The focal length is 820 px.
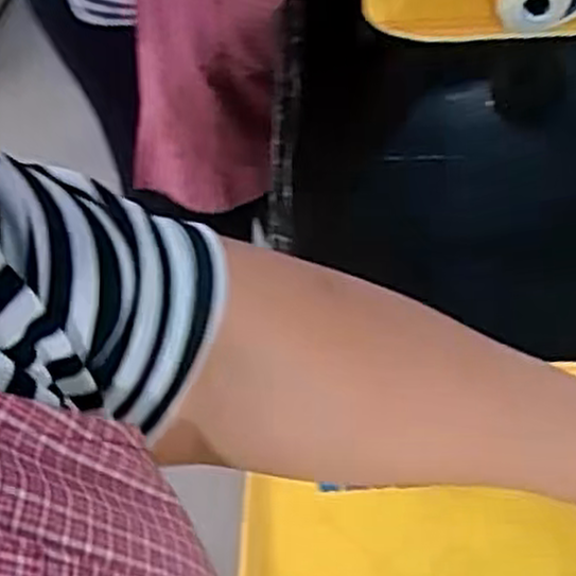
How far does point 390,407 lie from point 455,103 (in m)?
0.381

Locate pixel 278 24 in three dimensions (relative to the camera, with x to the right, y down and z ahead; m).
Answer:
(-0.008, -0.243, 0.782)

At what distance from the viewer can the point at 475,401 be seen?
383 mm

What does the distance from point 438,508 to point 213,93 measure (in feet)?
1.854

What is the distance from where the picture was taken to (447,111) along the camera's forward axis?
68.2 centimetres

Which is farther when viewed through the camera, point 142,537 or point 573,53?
point 573,53

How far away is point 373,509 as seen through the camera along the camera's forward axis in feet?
1.561

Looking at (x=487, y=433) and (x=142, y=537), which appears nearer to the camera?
(x=142, y=537)

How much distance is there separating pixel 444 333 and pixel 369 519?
141 millimetres

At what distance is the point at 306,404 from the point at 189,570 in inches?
4.46

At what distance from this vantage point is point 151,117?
97.0 cm

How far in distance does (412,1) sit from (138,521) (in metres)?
0.656

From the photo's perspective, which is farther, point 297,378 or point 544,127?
point 544,127

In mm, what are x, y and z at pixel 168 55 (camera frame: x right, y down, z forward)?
(-121, -237, 867)

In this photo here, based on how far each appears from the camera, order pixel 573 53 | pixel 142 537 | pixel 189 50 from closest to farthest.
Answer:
pixel 142 537
pixel 573 53
pixel 189 50

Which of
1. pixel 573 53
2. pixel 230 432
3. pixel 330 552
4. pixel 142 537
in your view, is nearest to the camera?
pixel 142 537

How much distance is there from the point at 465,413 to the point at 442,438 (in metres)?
0.016

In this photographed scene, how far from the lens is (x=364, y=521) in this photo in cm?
47.2

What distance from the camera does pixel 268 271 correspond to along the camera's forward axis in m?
0.373

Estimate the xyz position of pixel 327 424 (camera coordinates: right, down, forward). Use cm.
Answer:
(1.8, 6.3, 37.4)

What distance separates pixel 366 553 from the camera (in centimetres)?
46.2

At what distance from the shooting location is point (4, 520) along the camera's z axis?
219mm

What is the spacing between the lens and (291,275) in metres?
0.377
